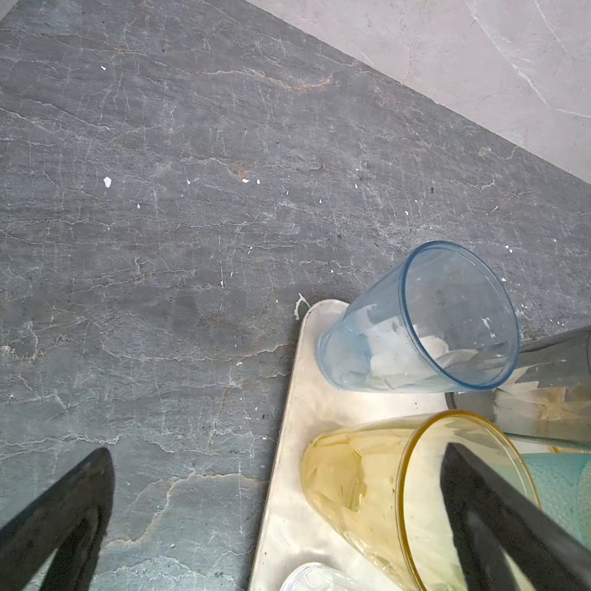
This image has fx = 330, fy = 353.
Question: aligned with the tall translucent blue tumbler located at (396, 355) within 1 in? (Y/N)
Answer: N.

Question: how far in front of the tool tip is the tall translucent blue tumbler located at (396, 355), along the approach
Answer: Approx. 9.1 cm.

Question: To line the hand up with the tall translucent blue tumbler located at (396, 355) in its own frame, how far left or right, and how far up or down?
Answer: Right by 7.0 cm; down by 3.5 cm.

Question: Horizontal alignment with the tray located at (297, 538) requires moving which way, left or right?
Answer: Right.

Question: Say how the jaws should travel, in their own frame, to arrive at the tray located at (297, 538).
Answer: Right by 1.6 cm; down by 18.6 cm; forward by 7.9 cm.

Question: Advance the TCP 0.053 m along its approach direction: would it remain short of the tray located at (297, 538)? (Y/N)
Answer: Y.

